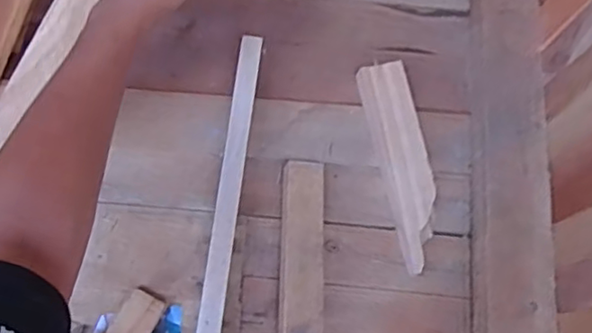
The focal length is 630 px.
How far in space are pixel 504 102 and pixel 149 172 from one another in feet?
1.680

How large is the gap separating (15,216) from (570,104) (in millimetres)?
759

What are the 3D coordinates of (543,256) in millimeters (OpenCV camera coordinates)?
(313, 121, 876)

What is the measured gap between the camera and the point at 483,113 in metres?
0.974

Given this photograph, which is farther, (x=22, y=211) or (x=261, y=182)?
(x=261, y=182)

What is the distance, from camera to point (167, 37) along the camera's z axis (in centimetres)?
94.5

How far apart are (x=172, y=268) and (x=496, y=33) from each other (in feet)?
1.926

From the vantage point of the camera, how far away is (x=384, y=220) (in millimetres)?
926

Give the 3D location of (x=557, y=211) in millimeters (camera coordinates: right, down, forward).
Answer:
(332, 64, 897)

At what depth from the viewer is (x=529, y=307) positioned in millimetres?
841

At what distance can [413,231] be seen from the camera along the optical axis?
2.952 feet

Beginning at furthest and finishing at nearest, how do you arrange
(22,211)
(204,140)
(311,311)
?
(204,140) → (311,311) → (22,211)

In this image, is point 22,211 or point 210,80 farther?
point 210,80

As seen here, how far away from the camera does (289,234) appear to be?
84.3 cm

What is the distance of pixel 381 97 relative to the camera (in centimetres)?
95.5

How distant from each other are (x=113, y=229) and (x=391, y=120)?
42.1cm

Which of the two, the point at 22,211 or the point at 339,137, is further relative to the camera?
the point at 339,137

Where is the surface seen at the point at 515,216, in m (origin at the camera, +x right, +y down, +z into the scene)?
(0.282, 0.072, 0.897)

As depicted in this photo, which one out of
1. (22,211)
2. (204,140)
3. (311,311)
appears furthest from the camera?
(204,140)

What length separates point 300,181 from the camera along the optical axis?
0.873 m

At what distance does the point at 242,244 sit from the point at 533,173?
0.401 metres

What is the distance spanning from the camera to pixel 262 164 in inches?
36.50

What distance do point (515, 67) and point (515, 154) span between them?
142 millimetres
